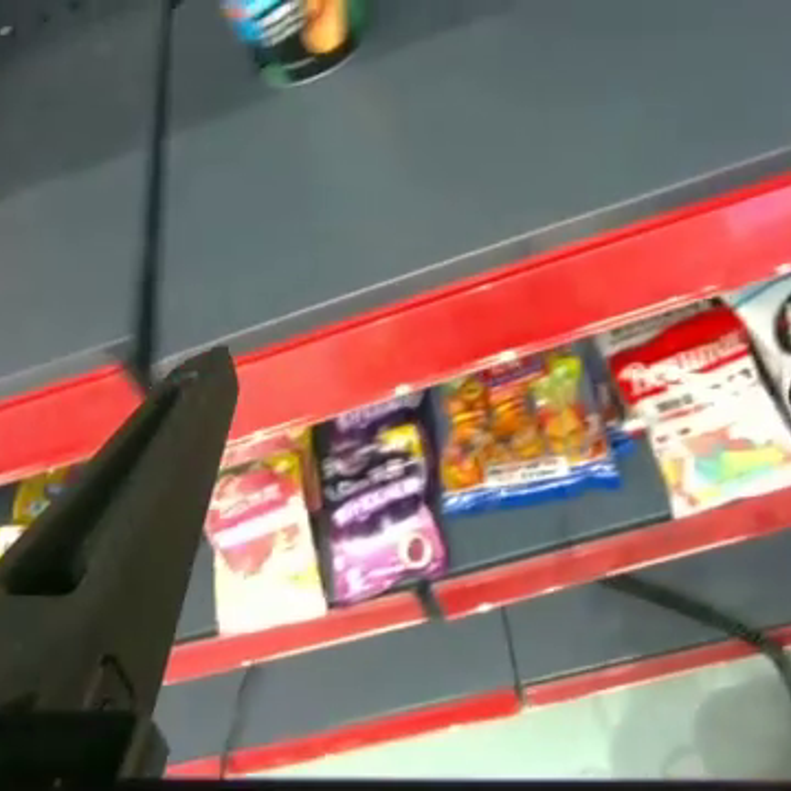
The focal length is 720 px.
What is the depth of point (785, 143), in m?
0.266
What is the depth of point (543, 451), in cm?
65.0
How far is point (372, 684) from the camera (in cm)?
102.0
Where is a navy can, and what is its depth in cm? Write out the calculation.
Pixel: (297, 34)
Edge pixels: (247, 42), (357, 42)
Apparent span = 357 - 247 = 110 px
Actual span ≈ 5.5 cm
Depth = focal length × actual span / apparent span = 720 × 5.5 / 110 = 36.0 cm
